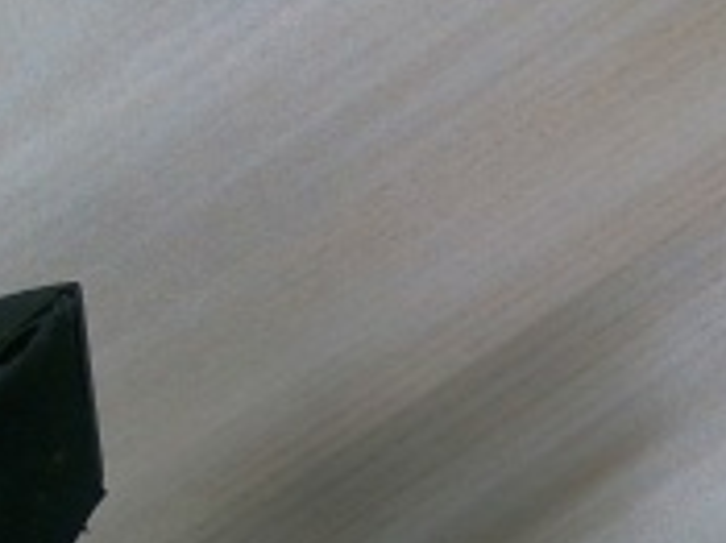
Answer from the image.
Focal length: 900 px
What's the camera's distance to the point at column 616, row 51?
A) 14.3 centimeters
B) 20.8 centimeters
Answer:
A
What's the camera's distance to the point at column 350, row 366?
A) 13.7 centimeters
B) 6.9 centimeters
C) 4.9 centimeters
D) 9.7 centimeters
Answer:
A
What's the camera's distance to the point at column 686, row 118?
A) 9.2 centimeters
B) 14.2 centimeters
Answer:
B
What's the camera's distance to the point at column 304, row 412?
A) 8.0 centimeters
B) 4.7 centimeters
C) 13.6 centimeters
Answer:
C
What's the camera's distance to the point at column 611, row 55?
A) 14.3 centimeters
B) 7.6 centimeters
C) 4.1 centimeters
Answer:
A
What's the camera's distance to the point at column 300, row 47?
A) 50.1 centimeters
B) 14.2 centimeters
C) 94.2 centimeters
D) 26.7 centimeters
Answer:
B
